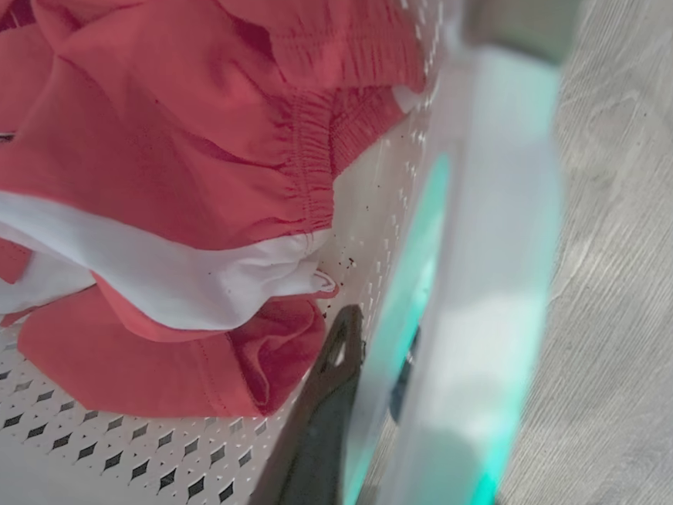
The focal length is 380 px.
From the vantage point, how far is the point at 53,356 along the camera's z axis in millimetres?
168

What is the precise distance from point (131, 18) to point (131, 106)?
1.26 inches

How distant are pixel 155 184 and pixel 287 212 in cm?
5.1

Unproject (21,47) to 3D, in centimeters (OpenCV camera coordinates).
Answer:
(-13.3, -8.6, 16.4)

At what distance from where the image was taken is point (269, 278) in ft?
0.530

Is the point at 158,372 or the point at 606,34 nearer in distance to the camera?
the point at 158,372

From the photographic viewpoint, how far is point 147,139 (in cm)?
15.3

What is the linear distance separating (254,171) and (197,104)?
3.2 centimetres

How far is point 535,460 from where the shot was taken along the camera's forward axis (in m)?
0.342

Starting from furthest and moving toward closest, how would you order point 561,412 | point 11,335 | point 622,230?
point 561,412 → point 622,230 → point 11,335

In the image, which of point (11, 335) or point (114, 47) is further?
point (11, 335)

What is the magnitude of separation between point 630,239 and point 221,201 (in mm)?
285

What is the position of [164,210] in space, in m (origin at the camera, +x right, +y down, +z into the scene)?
(-0.066, -0.016, 0.152)

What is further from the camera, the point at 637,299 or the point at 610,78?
the point at 637,299

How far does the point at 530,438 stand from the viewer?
334mm

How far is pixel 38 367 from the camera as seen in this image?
17.1 centimetres

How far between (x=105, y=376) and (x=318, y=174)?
0.395ft

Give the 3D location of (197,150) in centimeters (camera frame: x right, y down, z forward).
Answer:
(-5.4, -4.0, 15.3)

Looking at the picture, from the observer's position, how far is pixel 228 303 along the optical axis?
0.504 feet

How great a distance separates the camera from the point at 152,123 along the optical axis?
0.501 feet

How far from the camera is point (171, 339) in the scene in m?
0.146

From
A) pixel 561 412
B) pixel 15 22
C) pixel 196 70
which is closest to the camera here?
pixel 196 70

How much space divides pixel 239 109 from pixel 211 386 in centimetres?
10.9
